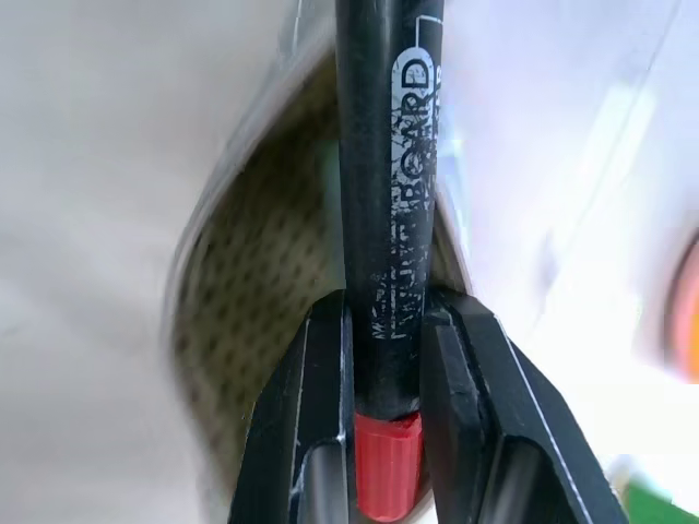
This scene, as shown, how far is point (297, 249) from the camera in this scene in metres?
0.18

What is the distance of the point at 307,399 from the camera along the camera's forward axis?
2.43 inches

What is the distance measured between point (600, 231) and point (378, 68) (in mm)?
315

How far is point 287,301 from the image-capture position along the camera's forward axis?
18.8cm

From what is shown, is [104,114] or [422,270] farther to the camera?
[104,114]

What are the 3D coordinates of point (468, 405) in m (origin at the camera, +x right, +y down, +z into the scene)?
(0.017, 0.021, 0.061)

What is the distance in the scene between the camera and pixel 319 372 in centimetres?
6.5

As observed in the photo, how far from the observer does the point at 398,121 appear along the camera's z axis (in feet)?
0.22

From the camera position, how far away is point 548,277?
0.974 feet

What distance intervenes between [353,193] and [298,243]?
4.43 inches

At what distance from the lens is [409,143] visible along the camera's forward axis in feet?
0.23

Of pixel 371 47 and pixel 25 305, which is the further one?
pixel 25 305

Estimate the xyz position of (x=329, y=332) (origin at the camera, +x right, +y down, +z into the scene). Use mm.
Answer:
(-3, 12, 75)

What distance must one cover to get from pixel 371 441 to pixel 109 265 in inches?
4.48

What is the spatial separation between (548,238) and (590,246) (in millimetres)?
51

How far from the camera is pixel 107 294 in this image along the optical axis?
0.15m

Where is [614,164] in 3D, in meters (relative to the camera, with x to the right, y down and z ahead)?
(0.197, -0.071, 0.312)

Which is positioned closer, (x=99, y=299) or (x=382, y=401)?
(x=382, y=401)

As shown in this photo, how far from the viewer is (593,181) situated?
304mm

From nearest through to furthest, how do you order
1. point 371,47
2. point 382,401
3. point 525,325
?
point 371,47, point 382,401, point 525,325

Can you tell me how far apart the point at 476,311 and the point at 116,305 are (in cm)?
13.0

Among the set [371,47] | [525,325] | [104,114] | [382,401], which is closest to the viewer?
[371,47]
